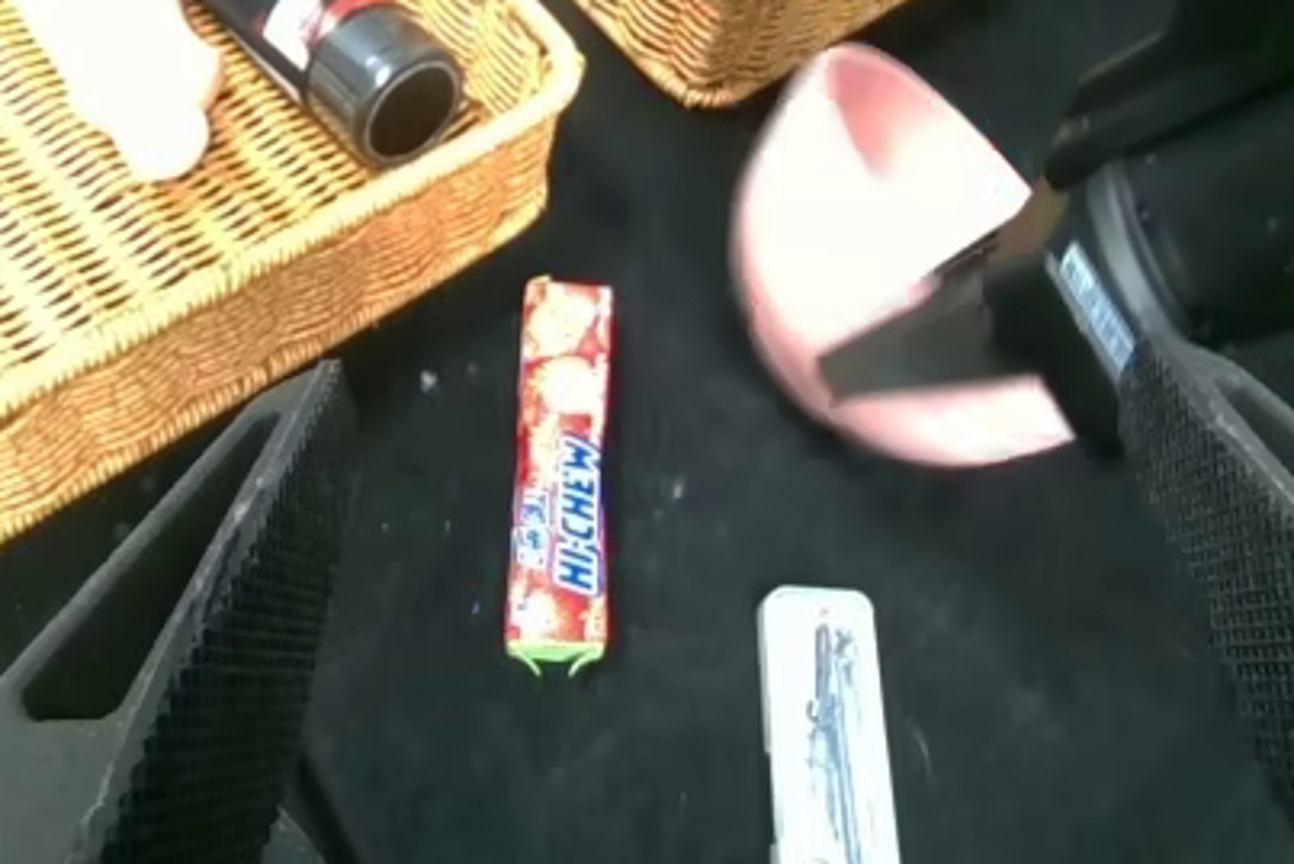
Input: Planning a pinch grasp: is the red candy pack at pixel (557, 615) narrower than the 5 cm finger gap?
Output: yes
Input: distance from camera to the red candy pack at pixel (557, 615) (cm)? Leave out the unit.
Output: 30.0
